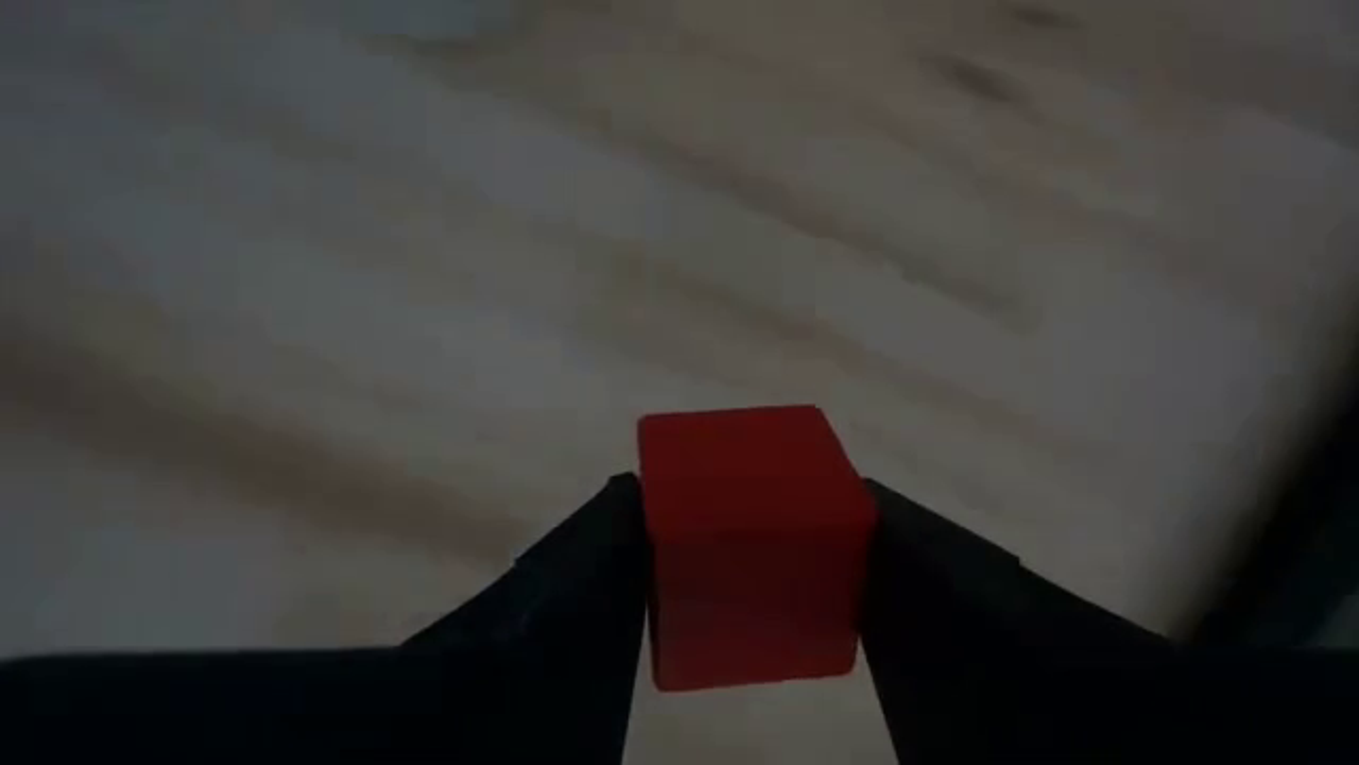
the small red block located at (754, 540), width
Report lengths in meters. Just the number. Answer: 0.028
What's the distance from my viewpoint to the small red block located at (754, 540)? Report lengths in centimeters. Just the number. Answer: 8.9
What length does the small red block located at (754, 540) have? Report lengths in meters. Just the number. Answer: 0.040
